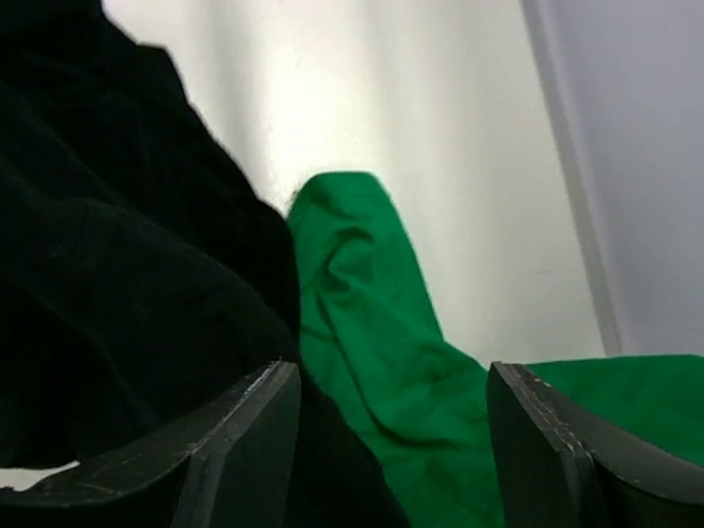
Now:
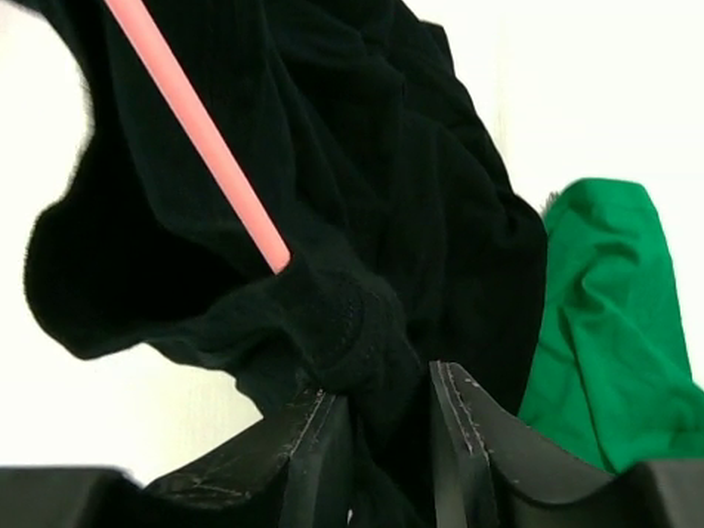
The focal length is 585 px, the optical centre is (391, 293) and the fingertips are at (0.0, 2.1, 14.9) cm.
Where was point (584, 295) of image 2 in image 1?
[333, 277]
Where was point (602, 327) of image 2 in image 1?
[353, 303]
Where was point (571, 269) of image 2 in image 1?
[319, 257]
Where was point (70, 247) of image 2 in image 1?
out of view
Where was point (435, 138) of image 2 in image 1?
[168, 157]
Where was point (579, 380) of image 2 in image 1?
[340, 354]
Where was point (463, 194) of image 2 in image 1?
[203, 203]
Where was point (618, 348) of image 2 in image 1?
[370, 319]
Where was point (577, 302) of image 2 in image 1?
[330, 285]
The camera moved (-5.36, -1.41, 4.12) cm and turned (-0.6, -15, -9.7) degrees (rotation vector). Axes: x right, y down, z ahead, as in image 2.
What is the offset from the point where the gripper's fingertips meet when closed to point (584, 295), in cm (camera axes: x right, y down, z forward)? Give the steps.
Same point in image 1: (333, 277)
Lens distortion: small
Corrected for the turn = (333, 277) rotated by (0.6, 15, 9.7) degrees = (491, 274)
Disparity in x = 491 - 584 = -93 px
Pixels from centre = 491 - 391 = 100 px
Depth = (focal length · move right - pixels from centre · move ahead) / disparity = (585 · (-5.36) - 100 · 4.12) / (-93) = (-3135.6 - 412) / (-93) = -3547.6 / (-93) = 38.1 cm
Right of the camera = (x - centre x) · depth / focal length = (584 - 391) · 38.1 / 585 = 12.6 cm
Down from the camera = (y - centre y) · depth / focal length = (295 - 293) · 38.1 / 585 = 0.1 cm
From the fingertips = (right, down, depth) - fingertips = (12.6, 0.1, 38.1) - (0.0, 2.1, 14.9) = (12.6, -2.0, 23.2) cm
Between the fingers? no
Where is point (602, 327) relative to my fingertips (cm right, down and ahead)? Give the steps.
Same point in image 1: (353, 303)
Lens distortion: small
Corrected for the turn = (353, 303) rotated by (0.6, 15, 9.7) degrees = (506, 303)
Disparity in x = 506 - 602 = -96 px
Pixels from centre = 506 - 391 = 115 px
Depth = (focal length · move right - pixels from centre · move ahead) / disparity = (585 · (-5.36) - 115 · 4.12) / (-96) = (-3135.6 - 473.8) / (-96) = -3609.4 / (-96) = 37.6 cm
Right of the camera = (x - centre x) · depth / focal length = (602 - 391) · 37.6 / 585 = 13.6 cm
Down from the camera = (y - centre y) · depth / focal length = (327 - 293) · 37.6 / 585 = 2.2 cm
From the fingertips = (right, down, depth) - fingertips = (13.6, 2.2, 37.6) - (0.0, 2.1, 14.9) = (13.6, 0.1, 22.7) cm
Between the fingers? no
